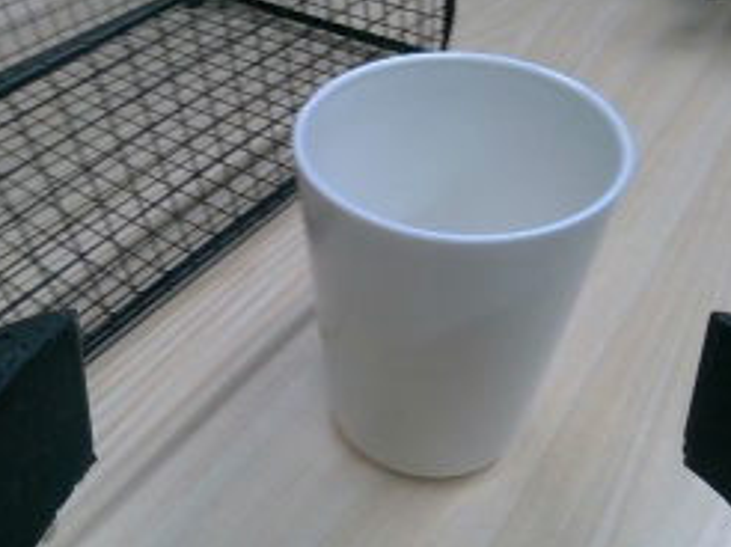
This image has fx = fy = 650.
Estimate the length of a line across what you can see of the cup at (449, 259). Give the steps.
Real size ~ 6.5 cm
Opposite edges: (302, 194), (568, 312)
Apparent size = sqrt((568 - 302)**2 + (312 - 194)**2) = 291 px
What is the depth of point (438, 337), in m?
0.139
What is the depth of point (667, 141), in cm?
30.9
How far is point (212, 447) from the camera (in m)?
0.204
